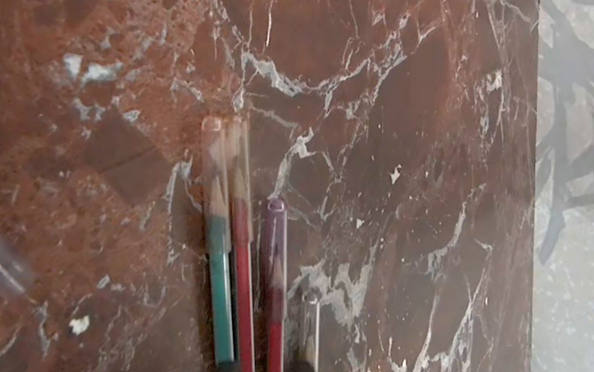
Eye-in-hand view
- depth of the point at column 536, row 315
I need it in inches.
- 29.9 inches
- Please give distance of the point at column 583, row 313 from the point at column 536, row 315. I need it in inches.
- 2.3 inches
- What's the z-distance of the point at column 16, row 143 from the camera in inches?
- 5.1 inches
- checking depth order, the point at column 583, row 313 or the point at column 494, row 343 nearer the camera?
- The point at column 494, row 343
